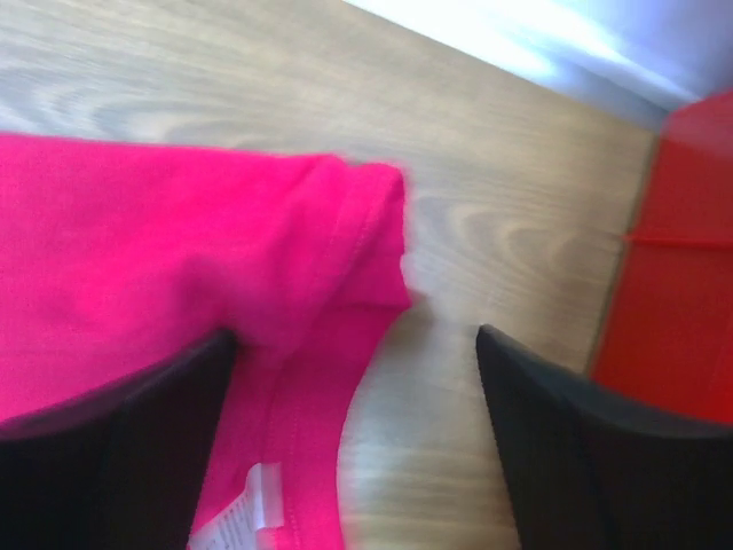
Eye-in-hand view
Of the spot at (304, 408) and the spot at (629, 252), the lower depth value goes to the spot at (304, 408).
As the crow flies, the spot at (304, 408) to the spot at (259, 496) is 0.034 meters.
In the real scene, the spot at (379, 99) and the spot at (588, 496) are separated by 0.135 meters, point to point.
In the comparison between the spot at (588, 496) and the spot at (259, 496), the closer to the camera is the spot at (588, 496).
